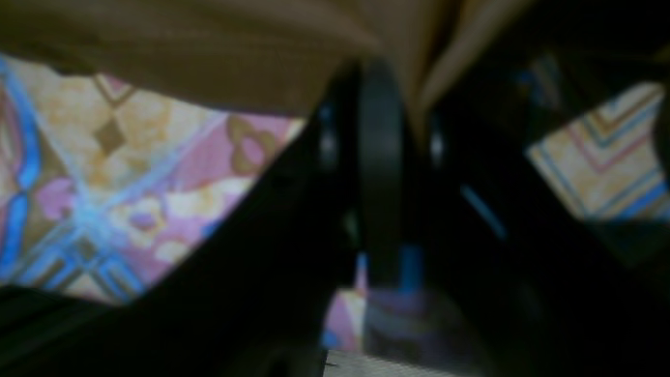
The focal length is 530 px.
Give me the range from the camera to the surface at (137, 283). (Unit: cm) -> It's roughly 14.5 centimetres from the lens.
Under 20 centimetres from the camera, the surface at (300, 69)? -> Yes.
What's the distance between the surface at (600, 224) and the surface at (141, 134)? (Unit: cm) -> Approximately 11.5 centimetres.
